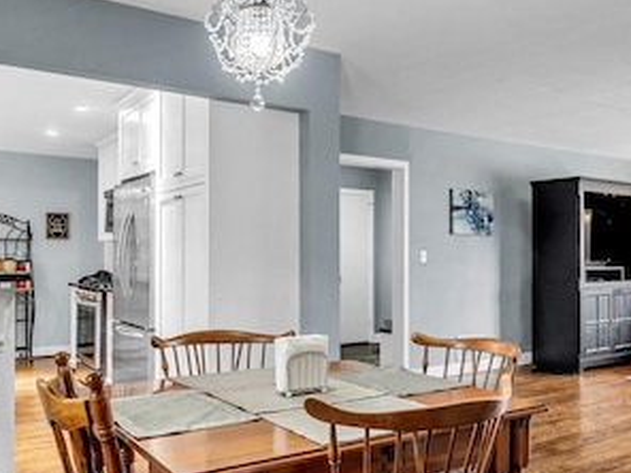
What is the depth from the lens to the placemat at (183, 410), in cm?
179.5
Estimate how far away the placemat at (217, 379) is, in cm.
221.8
